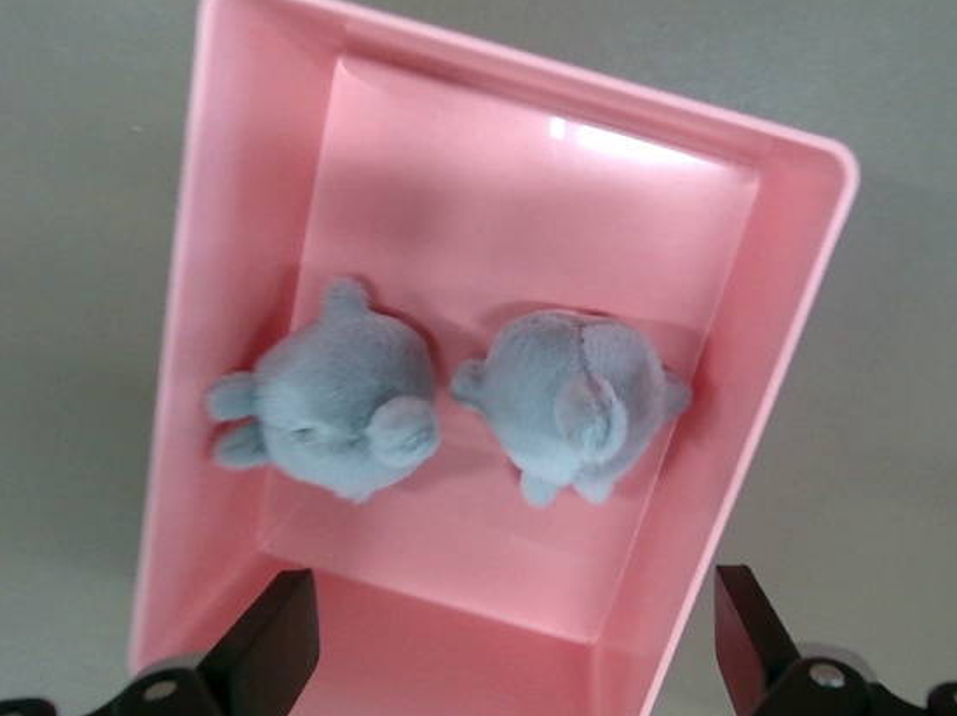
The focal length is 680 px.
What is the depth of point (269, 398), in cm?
31.4
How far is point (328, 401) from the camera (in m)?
0.308
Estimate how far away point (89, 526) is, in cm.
41.9
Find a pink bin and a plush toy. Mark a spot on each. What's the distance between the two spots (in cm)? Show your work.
Pink bin: at (492, 182), depth ≈ 34.3 cm
Plush toy: at (337, 399), depth ≈ 30.8 cm
Difference in the image plane ≈ 12.7 cm
Depth difference = 34.3 − 30.8 = 3.5 cm
Total distance = √(difference in the image plane² + depth difference²) = √(12.7² + 3.5²) = 13.2 cm
